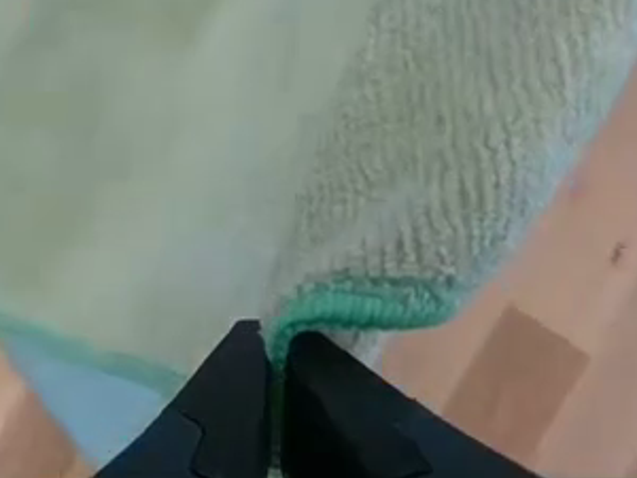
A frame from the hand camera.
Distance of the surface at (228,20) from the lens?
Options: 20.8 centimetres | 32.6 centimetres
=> 32.6 centimetres
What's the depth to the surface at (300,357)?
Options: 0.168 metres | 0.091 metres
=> 0.091 metres
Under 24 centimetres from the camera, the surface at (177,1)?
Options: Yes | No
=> No
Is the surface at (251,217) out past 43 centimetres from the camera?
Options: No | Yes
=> No
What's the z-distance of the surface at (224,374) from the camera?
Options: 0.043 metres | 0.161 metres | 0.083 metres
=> 0.083 metres
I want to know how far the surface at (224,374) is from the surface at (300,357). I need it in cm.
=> 1.2 centimetres
